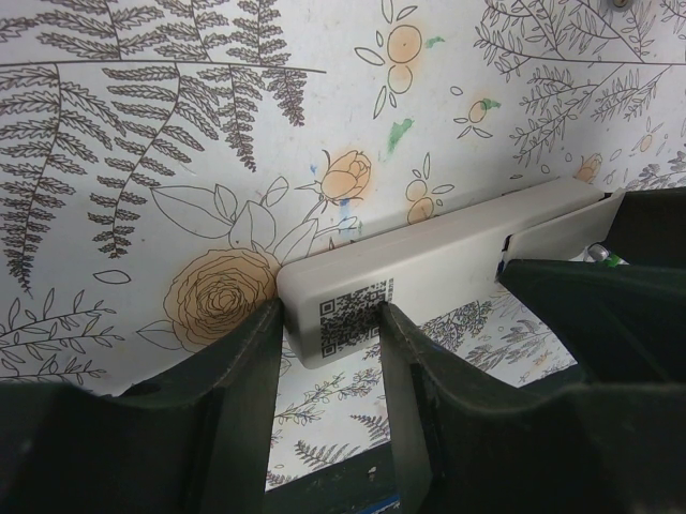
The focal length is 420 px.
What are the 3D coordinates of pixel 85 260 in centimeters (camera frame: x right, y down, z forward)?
(-6.7, 0.0, 11.2)

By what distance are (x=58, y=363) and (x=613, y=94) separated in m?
0.243

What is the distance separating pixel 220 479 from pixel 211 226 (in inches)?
2.97

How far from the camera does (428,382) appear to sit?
0.079 m

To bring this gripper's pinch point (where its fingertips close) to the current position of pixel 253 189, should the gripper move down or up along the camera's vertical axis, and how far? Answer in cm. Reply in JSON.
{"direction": "up", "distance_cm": 3.9}

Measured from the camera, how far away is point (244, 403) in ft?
0.274

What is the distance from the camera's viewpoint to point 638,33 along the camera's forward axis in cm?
17.8

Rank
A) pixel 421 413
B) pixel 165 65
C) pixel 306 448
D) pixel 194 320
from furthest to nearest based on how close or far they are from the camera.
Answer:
pixel 306 448
pixel 194 320
pixel 165 65
pixel 421 413

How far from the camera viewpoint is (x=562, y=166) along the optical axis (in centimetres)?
19.5

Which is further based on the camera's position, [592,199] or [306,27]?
[592,199]

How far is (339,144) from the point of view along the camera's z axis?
0.435 ft

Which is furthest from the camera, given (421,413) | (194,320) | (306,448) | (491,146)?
(306,448)

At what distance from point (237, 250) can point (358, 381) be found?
0.316 feet

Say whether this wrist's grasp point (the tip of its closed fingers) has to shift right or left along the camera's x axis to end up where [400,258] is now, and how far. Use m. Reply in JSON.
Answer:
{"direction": "right", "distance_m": 0.024}

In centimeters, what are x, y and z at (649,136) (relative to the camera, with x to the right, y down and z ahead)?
(16.7, -6.6, 22.0)

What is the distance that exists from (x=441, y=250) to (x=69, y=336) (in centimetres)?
12.0

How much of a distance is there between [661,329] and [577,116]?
9.9 cm

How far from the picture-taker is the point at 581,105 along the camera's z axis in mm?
182

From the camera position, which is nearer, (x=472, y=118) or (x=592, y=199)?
(x=472, y=118)

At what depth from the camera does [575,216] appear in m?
0.176

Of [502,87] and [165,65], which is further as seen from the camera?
[502,87]

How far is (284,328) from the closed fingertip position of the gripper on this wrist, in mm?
17

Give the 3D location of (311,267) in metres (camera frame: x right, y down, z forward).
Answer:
(-0.008, 0.002, 0.140)

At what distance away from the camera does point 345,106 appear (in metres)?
0.128

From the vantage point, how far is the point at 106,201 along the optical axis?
108mm

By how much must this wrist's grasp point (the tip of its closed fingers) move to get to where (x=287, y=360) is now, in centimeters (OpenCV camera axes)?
(-1.7, 2.1, 1.7)

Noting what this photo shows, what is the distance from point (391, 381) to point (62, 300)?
92 millimetres
